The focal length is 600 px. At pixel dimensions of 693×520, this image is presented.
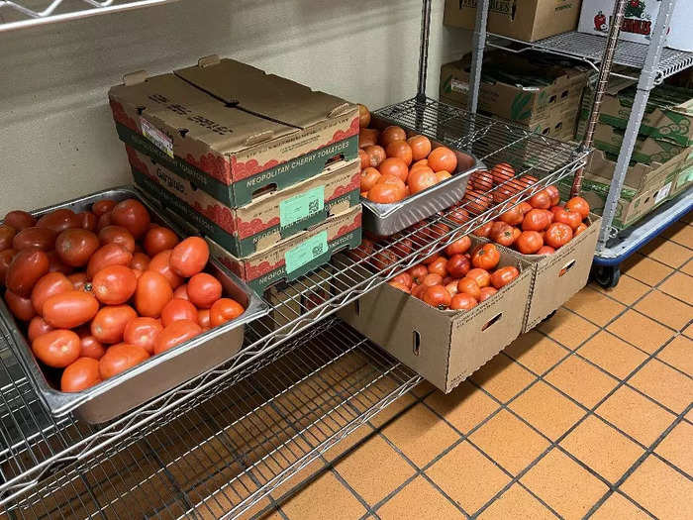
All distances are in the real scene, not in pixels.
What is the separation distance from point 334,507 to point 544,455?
62cm

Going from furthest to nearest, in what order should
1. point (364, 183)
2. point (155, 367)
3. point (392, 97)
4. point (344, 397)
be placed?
1. point (392, 97)
2. point (344, 397)
3. point (364, 183)
4. point (155, 367)

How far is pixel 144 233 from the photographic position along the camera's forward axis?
4.42 ft

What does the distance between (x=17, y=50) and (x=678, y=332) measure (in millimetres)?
2218

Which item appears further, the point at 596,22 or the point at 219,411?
the point at 596,22

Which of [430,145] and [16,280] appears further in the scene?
[430,145]

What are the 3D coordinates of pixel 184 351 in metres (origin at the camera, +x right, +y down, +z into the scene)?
(-0.29, 0.16, 1.06)

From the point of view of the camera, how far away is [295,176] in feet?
4.02

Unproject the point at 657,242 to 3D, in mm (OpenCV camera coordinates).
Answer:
(1378, -79, 2641)

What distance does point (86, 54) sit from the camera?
4.83ft

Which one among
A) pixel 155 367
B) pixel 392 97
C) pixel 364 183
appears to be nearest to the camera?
pixel 155 367

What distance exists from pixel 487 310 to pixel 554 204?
631 mm

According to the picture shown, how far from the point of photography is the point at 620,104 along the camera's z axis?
2.35 m

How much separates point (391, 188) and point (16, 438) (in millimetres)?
1036

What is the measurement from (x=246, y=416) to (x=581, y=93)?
5.87 ft

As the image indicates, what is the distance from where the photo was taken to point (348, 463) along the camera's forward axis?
1.71m

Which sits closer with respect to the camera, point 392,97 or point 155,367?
point 155,367

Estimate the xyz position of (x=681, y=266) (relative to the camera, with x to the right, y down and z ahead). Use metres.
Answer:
(1.39, 0.03, 2.48)

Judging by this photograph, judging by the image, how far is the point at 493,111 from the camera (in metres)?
2.28

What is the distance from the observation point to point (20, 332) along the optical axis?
44.1 inches

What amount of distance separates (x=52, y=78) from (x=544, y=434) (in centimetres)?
165

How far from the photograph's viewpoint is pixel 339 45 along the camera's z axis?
1.99 m

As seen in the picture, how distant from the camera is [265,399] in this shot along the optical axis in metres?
1.89
